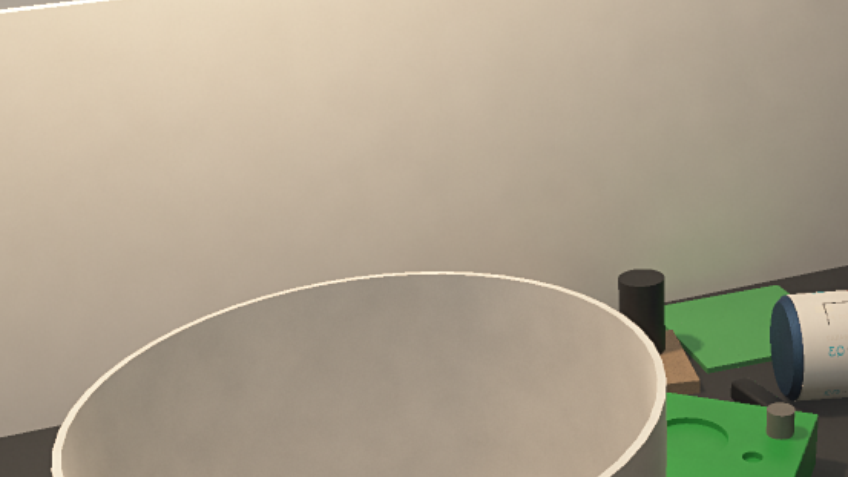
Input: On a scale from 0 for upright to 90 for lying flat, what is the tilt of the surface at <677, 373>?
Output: Roughly 90 degrees.
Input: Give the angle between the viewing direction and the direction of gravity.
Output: Roughly 70 degrees.
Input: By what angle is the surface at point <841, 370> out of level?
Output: Roughly 89 degrees.
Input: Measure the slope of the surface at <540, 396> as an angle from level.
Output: Roughly 88 degrees.
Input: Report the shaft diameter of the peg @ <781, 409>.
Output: Roughly 1.4 cm.
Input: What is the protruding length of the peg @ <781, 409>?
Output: Roughly 1.5 cm.
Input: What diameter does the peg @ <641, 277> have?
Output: Roughly 3.1 cm.
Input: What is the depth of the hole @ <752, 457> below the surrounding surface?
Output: Roughly 0.4 cm.
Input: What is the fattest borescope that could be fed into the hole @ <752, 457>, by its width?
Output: Roughly 1.1 cm.
